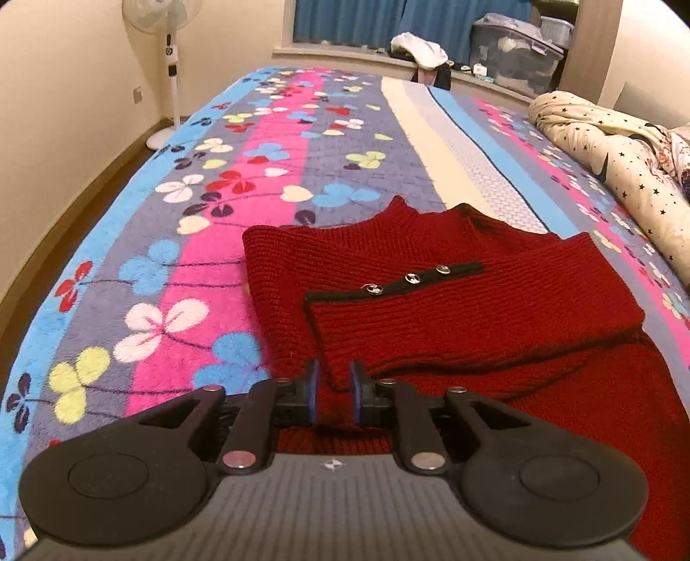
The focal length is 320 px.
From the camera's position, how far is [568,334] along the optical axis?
23.0cm

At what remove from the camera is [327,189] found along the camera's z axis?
418 millimetres

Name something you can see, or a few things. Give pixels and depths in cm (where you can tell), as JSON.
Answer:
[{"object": "dark red knit sweater", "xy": [453, 311], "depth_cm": 24.5}, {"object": "white standing fan", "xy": [171, 62], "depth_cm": 124.8}, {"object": "flowered bed blanket", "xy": [181, 242], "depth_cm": 31.1}, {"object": "rolled cream star-print duvet", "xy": [625, 173]}]

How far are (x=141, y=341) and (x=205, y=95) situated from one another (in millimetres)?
1921

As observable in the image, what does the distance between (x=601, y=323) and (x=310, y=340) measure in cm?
28.9

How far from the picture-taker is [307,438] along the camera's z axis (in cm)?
17.6

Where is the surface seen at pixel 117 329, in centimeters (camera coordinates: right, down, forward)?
(-18.5, 3.5, 22.6)

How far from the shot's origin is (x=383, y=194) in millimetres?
428

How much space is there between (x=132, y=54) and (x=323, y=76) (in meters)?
1.148

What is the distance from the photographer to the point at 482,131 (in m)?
0.801

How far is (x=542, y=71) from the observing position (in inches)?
57.90

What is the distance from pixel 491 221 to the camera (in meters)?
0.371

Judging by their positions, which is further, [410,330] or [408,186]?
[408,186]

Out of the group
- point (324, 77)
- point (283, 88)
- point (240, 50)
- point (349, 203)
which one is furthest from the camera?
point (240, 50)

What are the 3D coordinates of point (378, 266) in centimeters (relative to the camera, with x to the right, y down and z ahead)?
(3.7, -2.0, 27.7)

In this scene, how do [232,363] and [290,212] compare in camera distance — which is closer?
[232,363]

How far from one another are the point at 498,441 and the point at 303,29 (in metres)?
2.659

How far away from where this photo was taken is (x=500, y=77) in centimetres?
160.8
